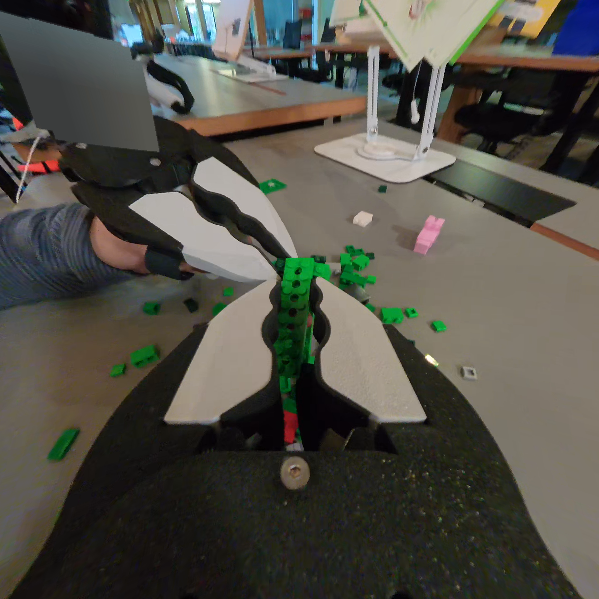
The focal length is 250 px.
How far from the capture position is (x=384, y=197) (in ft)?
1.185

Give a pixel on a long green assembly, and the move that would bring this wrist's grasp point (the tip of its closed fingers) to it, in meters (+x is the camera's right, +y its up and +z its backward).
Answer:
(296, 311), offset (0.000, -0.016, 0.011)

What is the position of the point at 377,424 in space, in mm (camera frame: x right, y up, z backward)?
(19, -31, -63)

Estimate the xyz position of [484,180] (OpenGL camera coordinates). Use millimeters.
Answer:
(285, 184, -388)

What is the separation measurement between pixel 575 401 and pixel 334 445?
0.158 meters

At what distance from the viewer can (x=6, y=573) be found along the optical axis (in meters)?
0.116

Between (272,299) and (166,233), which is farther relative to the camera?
(166,233)

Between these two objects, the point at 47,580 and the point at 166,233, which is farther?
the point at 166,233

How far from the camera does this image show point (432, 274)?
0.248m

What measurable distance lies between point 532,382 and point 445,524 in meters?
0.185

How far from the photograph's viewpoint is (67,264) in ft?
0.669

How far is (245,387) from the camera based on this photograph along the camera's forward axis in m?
0.071

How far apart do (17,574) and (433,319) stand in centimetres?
28.2

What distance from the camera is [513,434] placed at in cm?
15.0

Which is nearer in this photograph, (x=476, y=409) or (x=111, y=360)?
(x=476, y=409)

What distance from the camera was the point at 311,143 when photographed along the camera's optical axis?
54.2 cm

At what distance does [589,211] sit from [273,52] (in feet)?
14.759

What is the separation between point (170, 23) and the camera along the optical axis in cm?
480.7
